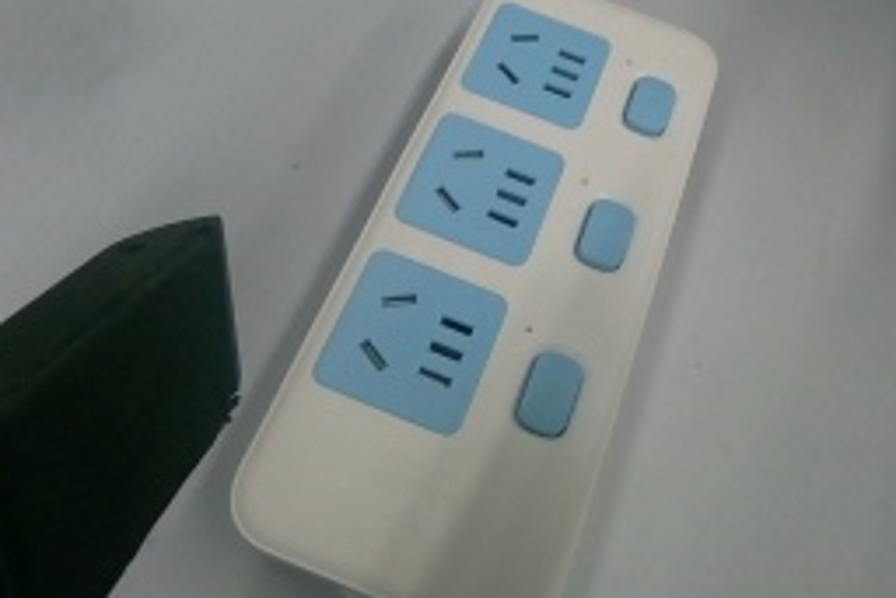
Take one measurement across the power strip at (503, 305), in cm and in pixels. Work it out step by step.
Actual span: about 7.0 cm
Edges: (351, 255), (634, 349)
Span in the image = sqrt((634 - 351)^2 + (349 - 255)^2) = 298 px
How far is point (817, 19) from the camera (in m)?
0.271
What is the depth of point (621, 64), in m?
0.214
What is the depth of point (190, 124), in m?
0.222
